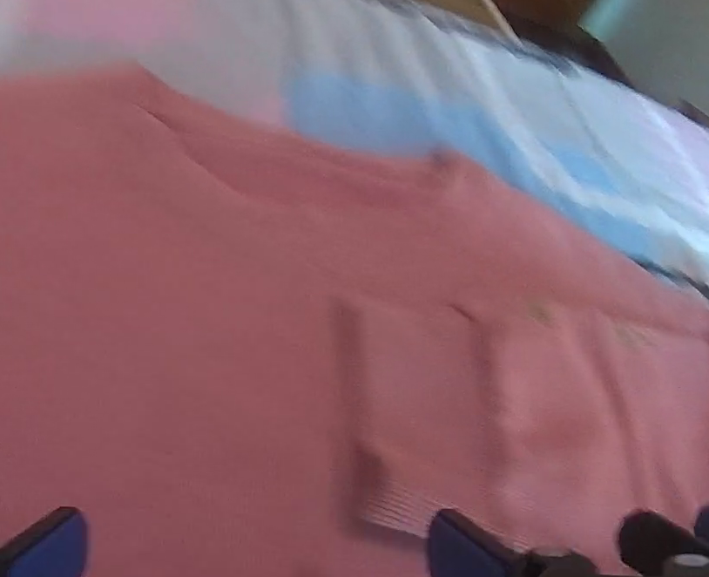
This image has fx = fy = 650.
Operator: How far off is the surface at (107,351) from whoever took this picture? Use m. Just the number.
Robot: 0.197
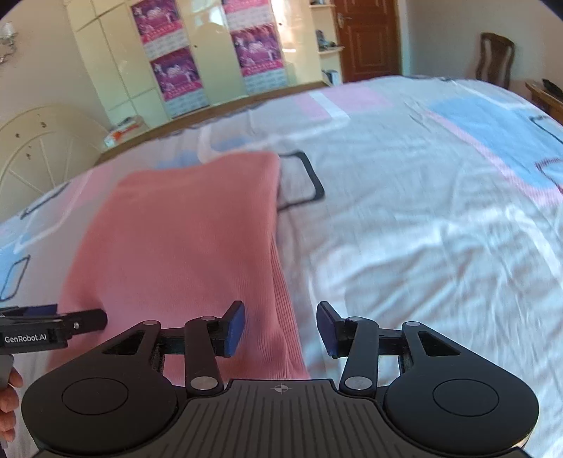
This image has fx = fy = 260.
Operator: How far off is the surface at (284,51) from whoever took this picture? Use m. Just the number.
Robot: 1.978
